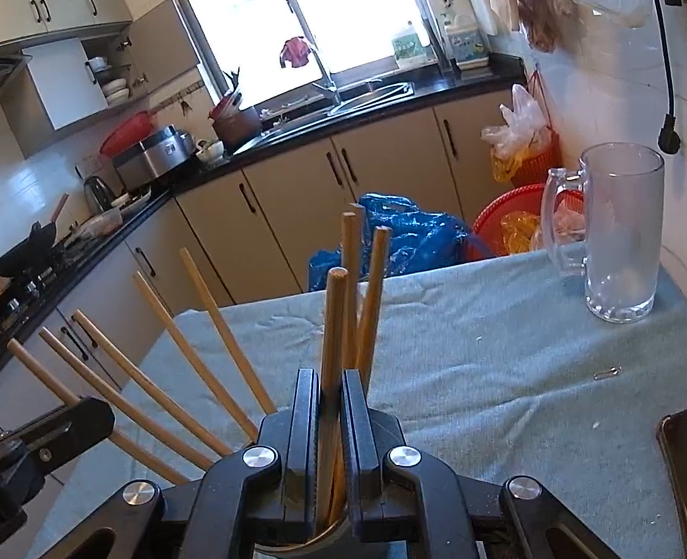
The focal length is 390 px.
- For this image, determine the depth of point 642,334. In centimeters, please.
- around 27.7 centimeters
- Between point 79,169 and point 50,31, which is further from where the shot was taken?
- point 79,169
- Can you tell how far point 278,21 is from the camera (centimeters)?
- around 158.3 centimeters
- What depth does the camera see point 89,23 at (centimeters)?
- around 121.6 centimeters
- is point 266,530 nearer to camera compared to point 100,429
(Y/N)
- Y
